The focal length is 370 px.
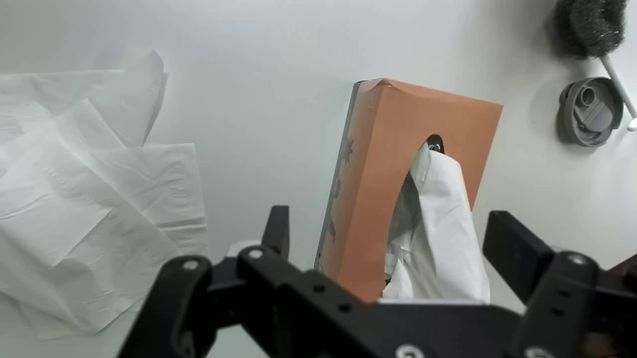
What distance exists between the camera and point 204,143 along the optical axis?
1.391 feet

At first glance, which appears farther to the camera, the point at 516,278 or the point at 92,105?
the point at 92,105

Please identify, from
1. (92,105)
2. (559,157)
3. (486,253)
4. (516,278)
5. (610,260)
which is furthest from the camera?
(610,260)

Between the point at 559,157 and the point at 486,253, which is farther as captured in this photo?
the point at 559,157

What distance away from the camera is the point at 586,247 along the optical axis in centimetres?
52.7

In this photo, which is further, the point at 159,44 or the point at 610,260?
the point at 610,260

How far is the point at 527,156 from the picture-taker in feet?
1.58

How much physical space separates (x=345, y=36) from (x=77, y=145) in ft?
1.05

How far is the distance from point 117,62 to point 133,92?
0.114 ft

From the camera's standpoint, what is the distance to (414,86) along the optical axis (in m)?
0.32

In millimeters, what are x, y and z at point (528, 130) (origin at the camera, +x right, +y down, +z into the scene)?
(270, -66, 474)

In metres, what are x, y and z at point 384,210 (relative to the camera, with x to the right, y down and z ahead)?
(0.059, 0.027, 0.334)

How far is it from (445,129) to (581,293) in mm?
251

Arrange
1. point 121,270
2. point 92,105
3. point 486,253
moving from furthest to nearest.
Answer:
point 121,270 → point 92,105 → point 486,253

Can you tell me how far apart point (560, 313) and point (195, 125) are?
1.310 ft

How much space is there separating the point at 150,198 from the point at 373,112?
0.905 ft

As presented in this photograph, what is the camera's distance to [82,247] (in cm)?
40.5

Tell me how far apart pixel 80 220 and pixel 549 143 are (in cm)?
58.0

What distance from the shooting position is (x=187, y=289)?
0.10 metres

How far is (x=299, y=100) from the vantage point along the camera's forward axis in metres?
0.43

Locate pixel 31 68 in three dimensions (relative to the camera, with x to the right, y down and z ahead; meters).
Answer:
(-0.305, -0.118, 0.385)

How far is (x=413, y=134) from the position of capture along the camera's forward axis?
323 millimetres

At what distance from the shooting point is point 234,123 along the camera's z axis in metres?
0.42
